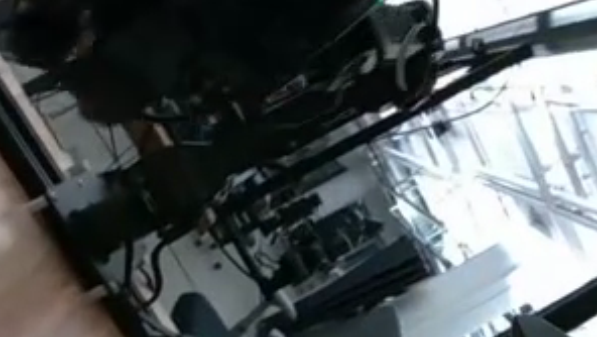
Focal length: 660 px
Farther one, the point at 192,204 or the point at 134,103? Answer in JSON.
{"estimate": "point at 192,204"}
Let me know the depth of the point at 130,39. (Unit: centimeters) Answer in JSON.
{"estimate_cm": 35.2}
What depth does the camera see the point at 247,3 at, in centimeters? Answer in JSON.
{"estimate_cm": 37.9}
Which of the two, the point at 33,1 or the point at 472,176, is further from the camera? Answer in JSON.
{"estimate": "point at 472,176"}
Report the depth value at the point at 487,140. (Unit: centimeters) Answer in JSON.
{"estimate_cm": 502.2}
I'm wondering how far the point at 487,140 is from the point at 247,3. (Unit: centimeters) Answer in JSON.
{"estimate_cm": 488.4}
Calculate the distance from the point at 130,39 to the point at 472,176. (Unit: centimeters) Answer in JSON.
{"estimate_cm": 489.5}
